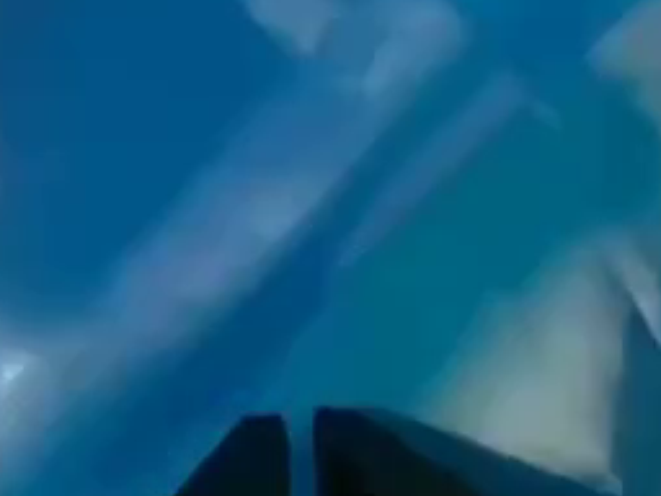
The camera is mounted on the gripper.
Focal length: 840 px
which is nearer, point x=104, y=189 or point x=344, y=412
Point x=344, y=412
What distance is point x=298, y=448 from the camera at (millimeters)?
About 119 millimetres
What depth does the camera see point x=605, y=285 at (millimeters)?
About 110 millimetres
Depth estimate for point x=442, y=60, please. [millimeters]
About 122 millimetres
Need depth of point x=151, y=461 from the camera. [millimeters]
About 128 millimetres
